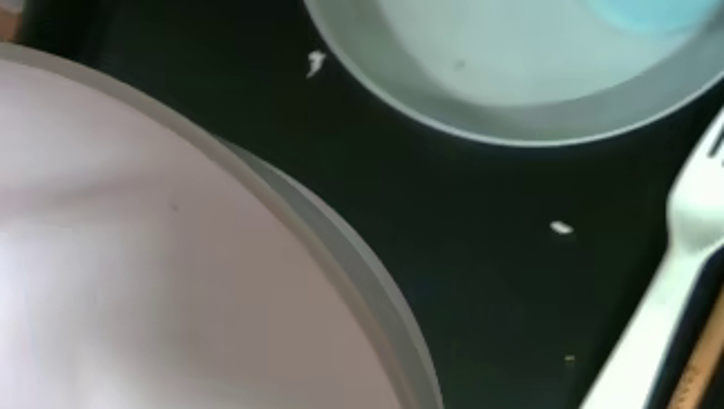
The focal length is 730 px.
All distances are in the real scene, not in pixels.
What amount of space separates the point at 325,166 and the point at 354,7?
6.3cm

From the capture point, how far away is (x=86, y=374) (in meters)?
0.14

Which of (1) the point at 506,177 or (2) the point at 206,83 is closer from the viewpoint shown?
(1) the point at 506,177

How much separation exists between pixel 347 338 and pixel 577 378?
159mm

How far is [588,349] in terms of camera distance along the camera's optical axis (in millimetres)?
250

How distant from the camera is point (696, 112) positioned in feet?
0.82

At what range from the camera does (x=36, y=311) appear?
135 millimetres

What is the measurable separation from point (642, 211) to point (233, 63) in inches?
6.74

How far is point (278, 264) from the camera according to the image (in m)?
0.12

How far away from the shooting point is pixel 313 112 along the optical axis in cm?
29.0

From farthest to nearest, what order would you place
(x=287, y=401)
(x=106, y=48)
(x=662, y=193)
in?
1. (x=106, y=48)
2. (x=662, y=193)
3. (x=287, y=401)

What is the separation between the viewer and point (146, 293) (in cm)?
13.0

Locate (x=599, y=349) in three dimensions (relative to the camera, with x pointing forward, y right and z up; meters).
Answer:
(0.249, 0.085, -0.052)

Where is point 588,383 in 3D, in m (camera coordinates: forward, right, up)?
(0.248, 0.080, -0.063)

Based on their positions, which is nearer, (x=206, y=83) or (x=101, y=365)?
(x=101, y=365)

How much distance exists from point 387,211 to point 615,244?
0.09m

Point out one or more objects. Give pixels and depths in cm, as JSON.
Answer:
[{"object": "white fork", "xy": [664, 329], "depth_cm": 23.9}]

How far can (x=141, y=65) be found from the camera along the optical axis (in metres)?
0.31
